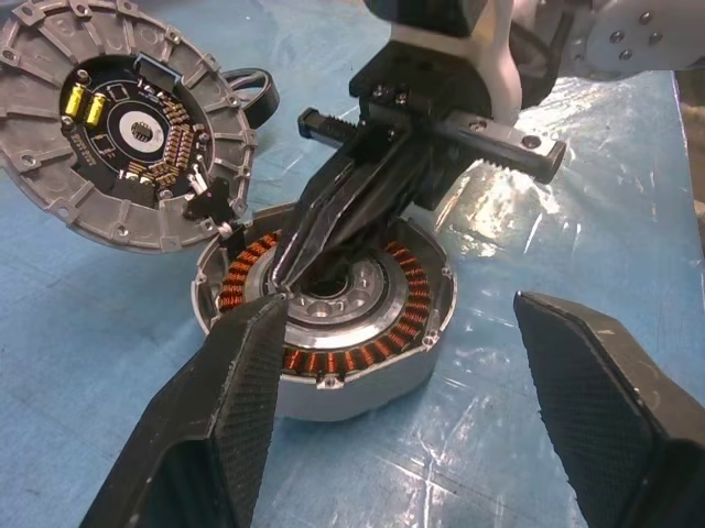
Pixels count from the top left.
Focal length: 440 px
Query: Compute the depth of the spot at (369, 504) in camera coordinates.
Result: 13.0 cm
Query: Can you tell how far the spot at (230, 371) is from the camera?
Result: 7.0 cm
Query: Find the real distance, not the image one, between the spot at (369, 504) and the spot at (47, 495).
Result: 9.8 cm
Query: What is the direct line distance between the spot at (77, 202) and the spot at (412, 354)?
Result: 11.6 cm
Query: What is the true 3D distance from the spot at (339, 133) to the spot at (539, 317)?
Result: 12.1 cm
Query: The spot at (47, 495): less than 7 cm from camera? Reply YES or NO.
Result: NO
